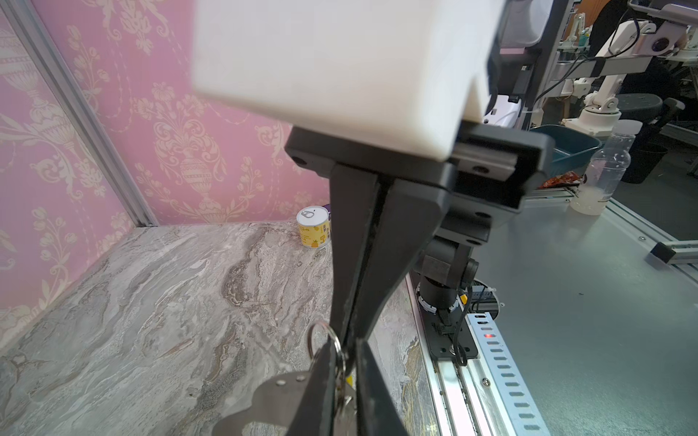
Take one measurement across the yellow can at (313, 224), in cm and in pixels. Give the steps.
Actual span: about 9.5 cm
Endpoints: (312, 206), (315, 248)
Span in pixels = sqrt((315 - 312)^2 + (248 - 206)^2) = 42 px
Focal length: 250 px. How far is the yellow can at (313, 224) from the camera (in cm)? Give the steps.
Depth = focal length * actual span / span in pixels = 250 * 9.5 / 42 = 56.5 cm
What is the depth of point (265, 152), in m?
0.64
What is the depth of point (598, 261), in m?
0.49
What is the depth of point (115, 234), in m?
0.66
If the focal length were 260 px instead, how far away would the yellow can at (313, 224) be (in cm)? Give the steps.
Depth = focal length * actual span / span in pixels = 260 * 9.5 / 42 = 58.8 cm
